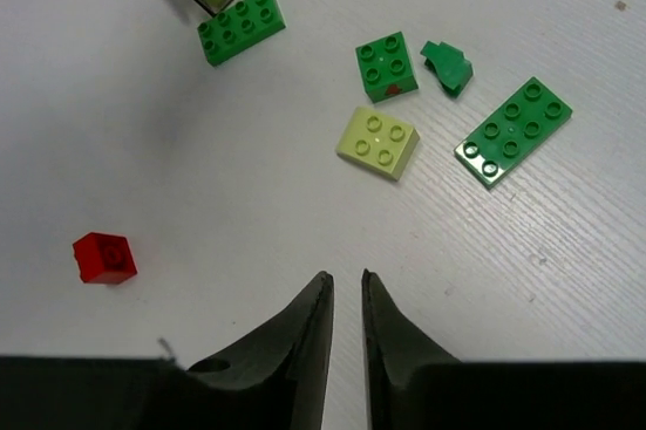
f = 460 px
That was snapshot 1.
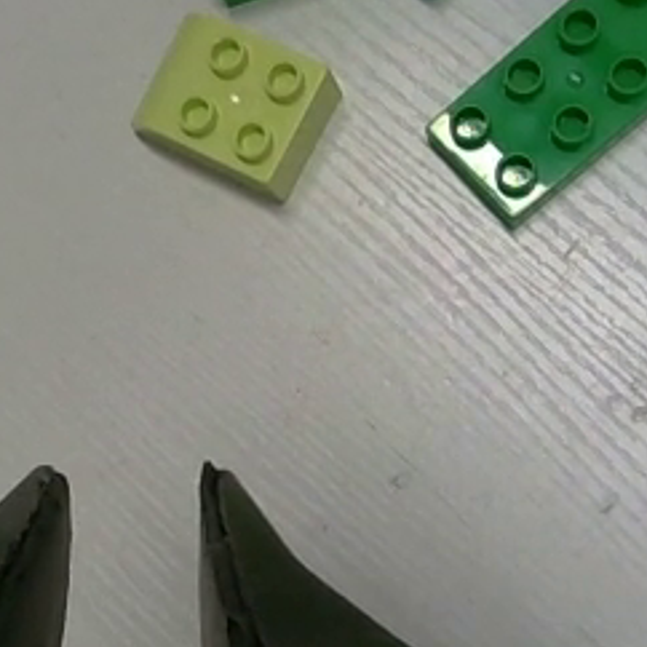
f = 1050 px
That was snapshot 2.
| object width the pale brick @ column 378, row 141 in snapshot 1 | 4.5 centimetres. |
